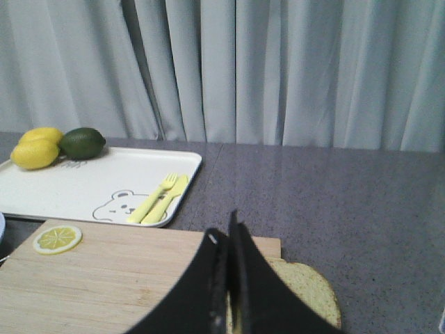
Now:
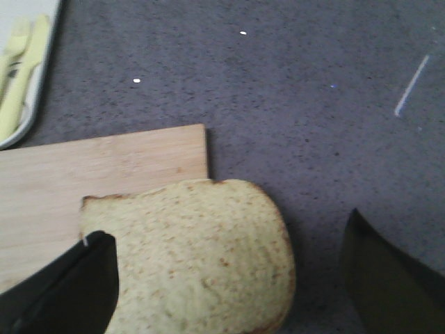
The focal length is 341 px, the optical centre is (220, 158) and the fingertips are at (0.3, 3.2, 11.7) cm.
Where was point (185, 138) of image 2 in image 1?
[267, 244]
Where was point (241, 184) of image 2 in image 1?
[305, 266]
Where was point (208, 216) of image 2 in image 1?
[283, 278]
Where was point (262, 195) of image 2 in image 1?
[319, 275]
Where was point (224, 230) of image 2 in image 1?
[293, 287]
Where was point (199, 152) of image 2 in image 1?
[276, 252]
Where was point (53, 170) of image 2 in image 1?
[181, 242]
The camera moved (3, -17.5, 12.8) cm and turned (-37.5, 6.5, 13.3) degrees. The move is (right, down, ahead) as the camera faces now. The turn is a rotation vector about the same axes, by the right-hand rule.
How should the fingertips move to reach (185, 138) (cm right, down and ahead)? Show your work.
In image 1: (267, 244)
Lens distortion: small
With the camera's turn undone = (267, 244) rotated by (37.5, -6.5, -13.3) degrees = (220, 3)
Disparity in y = 3 − 138 = -135 px
Pixels from centre = 3 − 158 = -155 px
Depth = (focal length × move down − pixels from centre × move ahead) / disparity = (341 × (-17.5) − (-155) × 12.8) / (-135) = (-5967.5 − (-1984)) / (-135) = -3983.5 / (-135) = 29.5 cm
Right of the camera = (x − centre x) × depth / focal length = (185 − 220) × 29.5 / 341 = -3.0 cm
Down from the camera = (y − centre y) × depth / focal length = (138 − 158) × 29.5 / 341 = -1.7 cm
From the fingertips = (right, down, depth) − fingertips = (-3.0, -1.7, 29.5) − (0.3, 3.2, 11.7) = (-3.3, -4.9, 17.8) cm
Between the fingers? no
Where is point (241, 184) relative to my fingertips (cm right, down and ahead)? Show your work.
In image 1: (305, 266)
Lens distortion: small
With the camera's turn undone = (305, 266) rotated by (37.5, -6.5, -13.3) degrees = (261, 18)
Disparity in y = 18 − 184 = -166 px
Pixels from centre = 18 − 158 = -140 px
Depth = (focal length × move down − pixels from centre × move ahead) / disparity = (341 × (-17.5) − (-140) × 12.8) / (-166) = (-5967.5 − (-1792)) / (-166) = -4175.5 / (-166) = 25.2 cm
Right of the camera = (x − centre x) × depth / focal length = (241 − 220) × 25.2 / 341 = 1.6 cm
Down from the camera = (y − centre y) × depth / focal length = (184 − 158) × 25.2 / 341 = 1.9 cm
From the fingertips = (right, down, depth) − fingertips = (1.6, 1.9, 25.2) − (0.3, 3.2, 11.7) = (1.3, -1.3, 13.5) cm
Between the fingers? no
